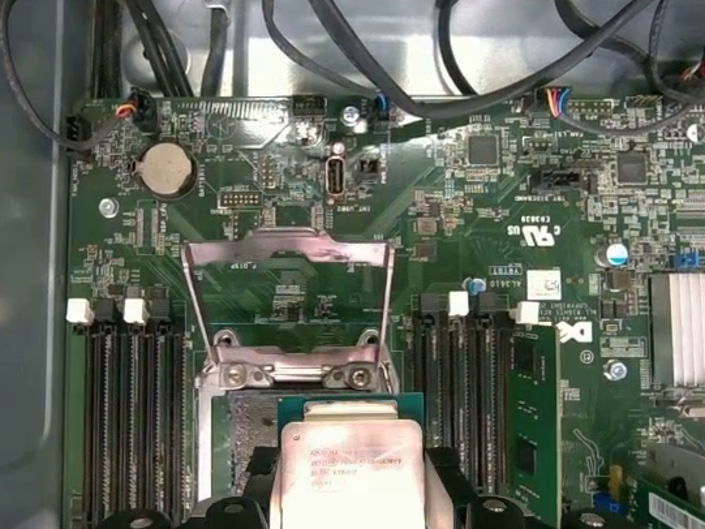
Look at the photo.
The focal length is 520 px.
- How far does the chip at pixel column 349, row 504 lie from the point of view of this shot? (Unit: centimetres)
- Looks like 15.1 centimetres.
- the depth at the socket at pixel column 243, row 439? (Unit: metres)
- I'd estimate 0.190 metres.
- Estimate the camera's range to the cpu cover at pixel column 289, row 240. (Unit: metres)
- Maybe 0.195 metres.
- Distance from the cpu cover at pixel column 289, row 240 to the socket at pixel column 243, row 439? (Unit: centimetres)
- Roughly 7.6 centimetres in a straight line.
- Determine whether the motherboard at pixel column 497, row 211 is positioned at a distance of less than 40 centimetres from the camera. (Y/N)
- Y
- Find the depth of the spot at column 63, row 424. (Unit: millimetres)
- Its depth is about 189 millimetres.
